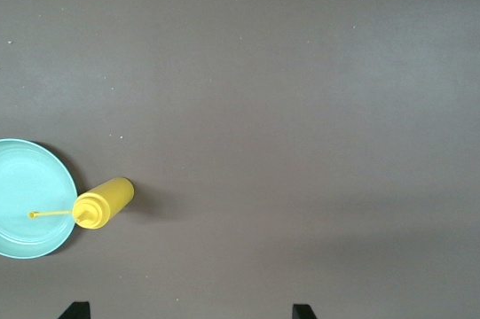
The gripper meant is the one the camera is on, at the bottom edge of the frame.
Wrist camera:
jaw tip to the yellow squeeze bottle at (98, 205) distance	11.6 inches
